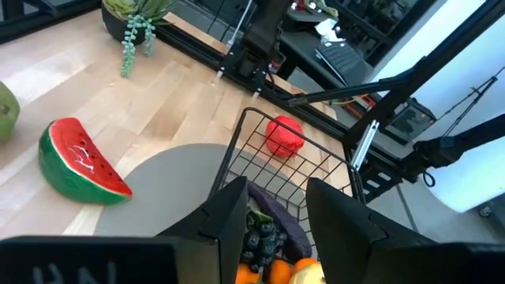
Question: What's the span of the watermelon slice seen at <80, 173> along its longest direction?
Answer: 11.5 cm.

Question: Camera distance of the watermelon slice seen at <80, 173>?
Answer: Approximately 29.4 cm.

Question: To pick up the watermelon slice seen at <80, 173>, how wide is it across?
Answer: Maybe 6.9 cm.

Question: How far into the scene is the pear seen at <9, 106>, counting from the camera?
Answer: 29.4 cm, roughly.

